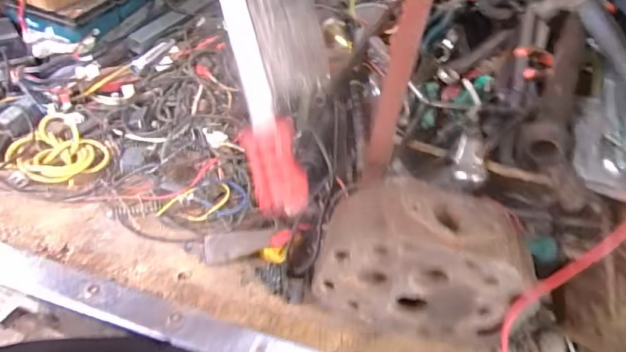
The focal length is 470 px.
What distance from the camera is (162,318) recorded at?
50.7cm

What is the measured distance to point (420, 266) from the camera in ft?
1.416

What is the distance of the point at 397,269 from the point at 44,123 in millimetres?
542

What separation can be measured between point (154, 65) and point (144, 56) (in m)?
0.022

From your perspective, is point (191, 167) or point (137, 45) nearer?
point (191, 167)

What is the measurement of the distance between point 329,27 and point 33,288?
0.641m

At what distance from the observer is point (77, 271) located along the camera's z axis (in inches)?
21.06

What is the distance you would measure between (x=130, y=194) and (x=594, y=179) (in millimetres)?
562

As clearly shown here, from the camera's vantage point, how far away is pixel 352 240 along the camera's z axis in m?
0.429

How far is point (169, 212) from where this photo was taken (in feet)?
1.990

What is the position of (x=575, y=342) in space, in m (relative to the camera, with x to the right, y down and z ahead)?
(0.287, 0.182, 0.513)

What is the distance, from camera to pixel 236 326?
0.510 m

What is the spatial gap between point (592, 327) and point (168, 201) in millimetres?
519

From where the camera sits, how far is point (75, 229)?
571mm

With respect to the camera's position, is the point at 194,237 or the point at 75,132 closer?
the point at 194,237

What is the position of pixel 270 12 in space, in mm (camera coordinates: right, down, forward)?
(-21, -81, 233)

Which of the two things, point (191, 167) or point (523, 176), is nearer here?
point (523, 176)

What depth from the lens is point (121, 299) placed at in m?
0.514

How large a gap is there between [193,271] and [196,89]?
30.9 cm

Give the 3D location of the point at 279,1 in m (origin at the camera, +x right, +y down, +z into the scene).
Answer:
(-0.017, -0.085, 0.229)

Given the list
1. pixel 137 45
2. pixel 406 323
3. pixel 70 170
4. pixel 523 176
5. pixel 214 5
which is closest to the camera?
pixel 406 323

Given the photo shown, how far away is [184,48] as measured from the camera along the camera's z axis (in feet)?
2.643

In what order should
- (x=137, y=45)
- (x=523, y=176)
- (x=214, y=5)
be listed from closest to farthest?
(x=523, y=176), (x=137, y=45), (x=214, y=5)
